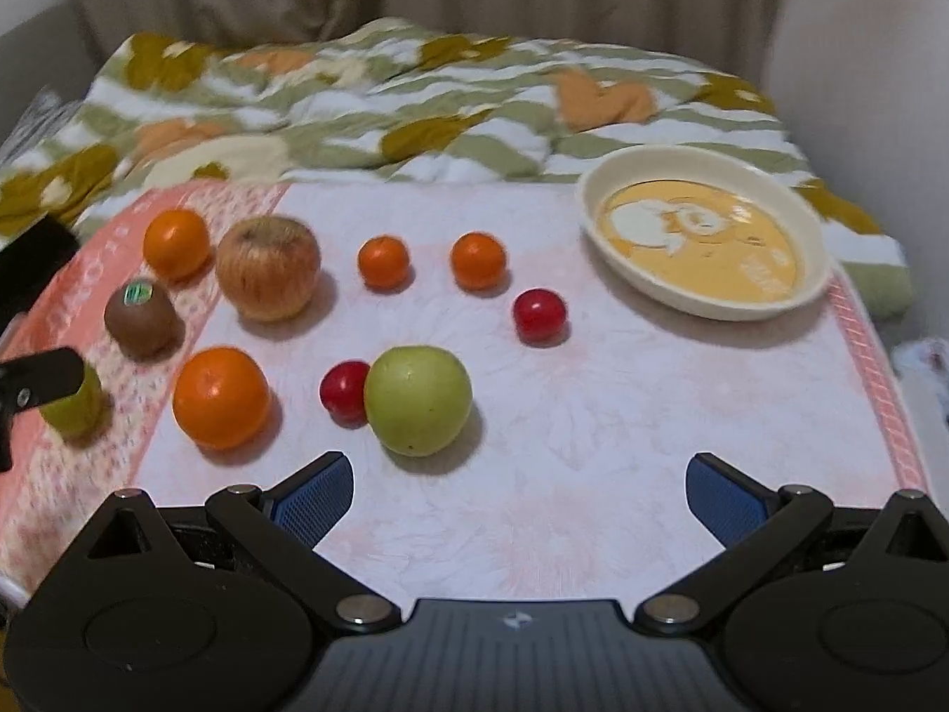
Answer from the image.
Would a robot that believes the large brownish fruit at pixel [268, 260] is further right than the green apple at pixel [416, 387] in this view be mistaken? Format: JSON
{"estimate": "yes"}

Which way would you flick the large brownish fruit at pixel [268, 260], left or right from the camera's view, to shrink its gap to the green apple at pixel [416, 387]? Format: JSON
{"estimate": "right"}

